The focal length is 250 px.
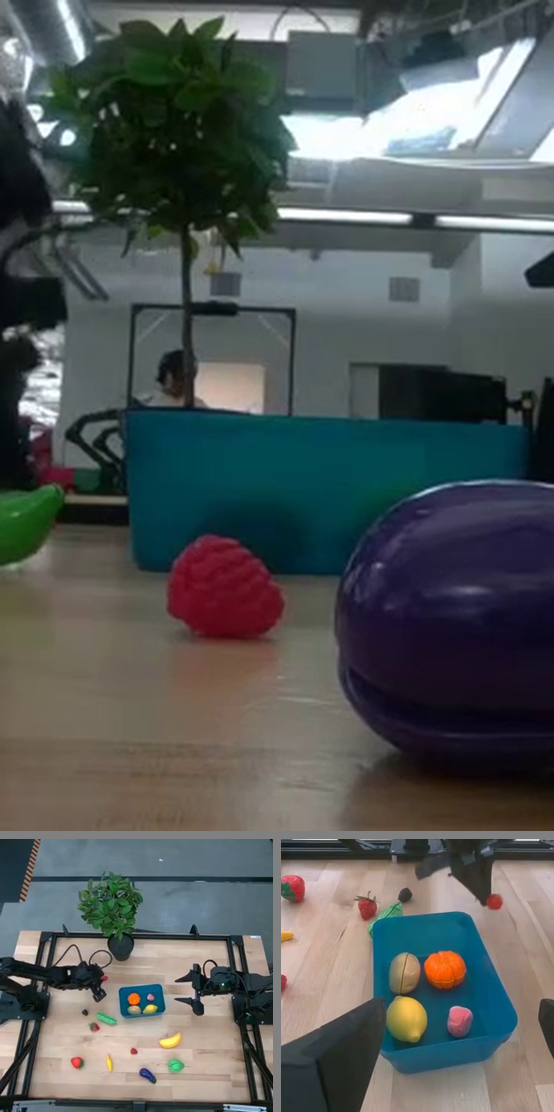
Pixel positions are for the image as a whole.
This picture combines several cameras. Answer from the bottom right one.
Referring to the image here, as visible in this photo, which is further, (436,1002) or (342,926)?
(342,926)

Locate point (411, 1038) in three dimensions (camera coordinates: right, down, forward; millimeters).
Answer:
(-6, 62, 248)

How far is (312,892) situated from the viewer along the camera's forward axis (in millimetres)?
512

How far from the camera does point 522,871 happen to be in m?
0.56

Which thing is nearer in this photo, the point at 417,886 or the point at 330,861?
the point at 417,886

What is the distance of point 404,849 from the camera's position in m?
0.59

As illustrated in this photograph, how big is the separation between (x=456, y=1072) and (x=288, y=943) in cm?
32.2

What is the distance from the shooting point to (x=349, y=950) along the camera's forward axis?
386 mm

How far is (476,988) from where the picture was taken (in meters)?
0.31

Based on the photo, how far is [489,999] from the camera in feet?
0.89

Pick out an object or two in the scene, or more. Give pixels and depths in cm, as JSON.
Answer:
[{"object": "tomato", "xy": [494, 901], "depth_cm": 41.1}, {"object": "tupperware", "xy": [497, 1002], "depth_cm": 25.3}, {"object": "lemon", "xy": [406, 1019], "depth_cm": 25.0}]

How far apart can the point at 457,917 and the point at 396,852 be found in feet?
1.14

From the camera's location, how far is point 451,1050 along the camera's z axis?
21.4 cm

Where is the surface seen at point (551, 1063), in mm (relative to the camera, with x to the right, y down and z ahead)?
(143, 94, 252)

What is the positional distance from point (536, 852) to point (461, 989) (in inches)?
19.30

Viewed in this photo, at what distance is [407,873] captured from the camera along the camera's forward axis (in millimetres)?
560

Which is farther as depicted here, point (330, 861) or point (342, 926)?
point (330, 861)

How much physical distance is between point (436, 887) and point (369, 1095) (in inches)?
16.21
